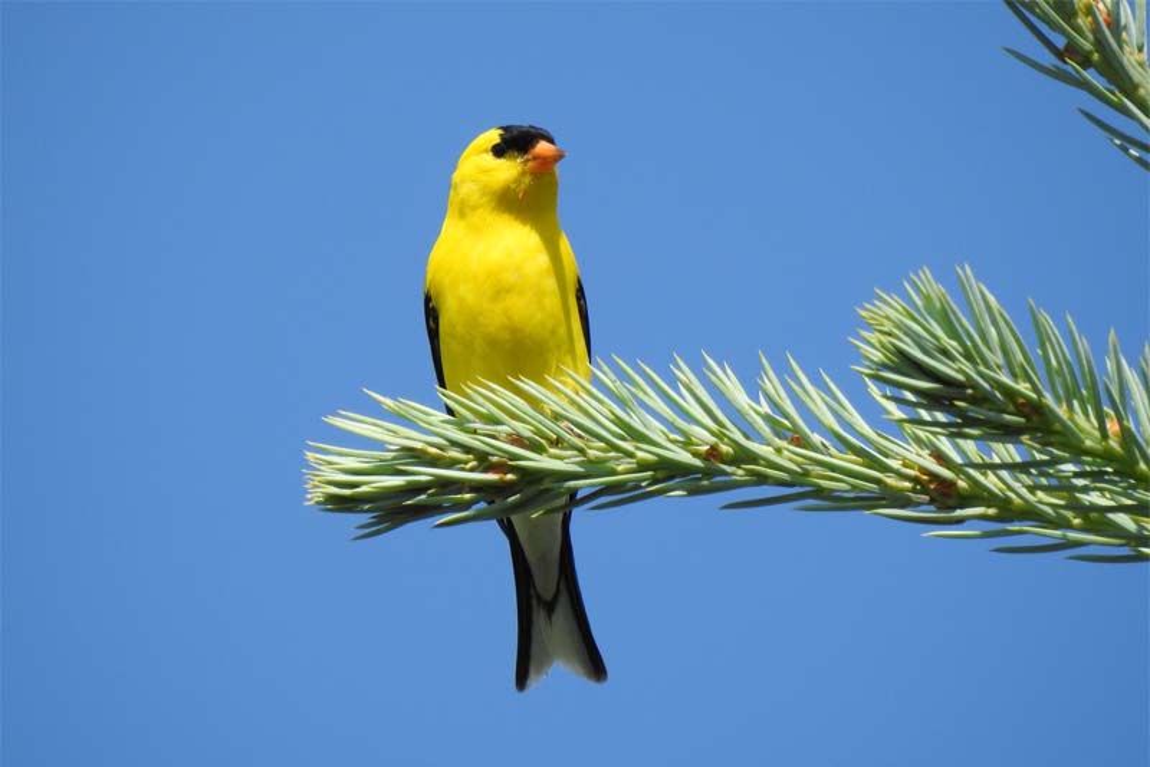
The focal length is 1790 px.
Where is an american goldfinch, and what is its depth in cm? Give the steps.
Location: (506, 341)
Edges: (493, 129), (545, 672)
Size in the image = sqrt((545 - 493)^2 + (672 - 129)^2) = 545 px
True size: about 12.1 cm
Depth = focal length * true size / size in the image = 1790 * 12.1 / 545 = 39.7 cm
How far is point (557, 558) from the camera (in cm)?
41.0
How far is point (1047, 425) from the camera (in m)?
0.211
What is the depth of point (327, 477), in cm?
22.9
